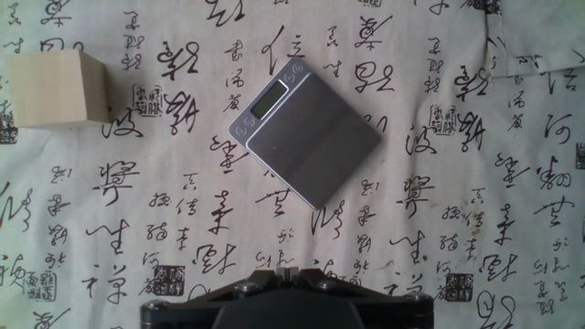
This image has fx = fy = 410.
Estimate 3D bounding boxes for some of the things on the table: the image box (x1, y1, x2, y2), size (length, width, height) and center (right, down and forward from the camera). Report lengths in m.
1. wooden block: [6, 49, 110, 128]; [0.062, 0.062, 0.058]; [-0.203, -0.063, 0.371] m

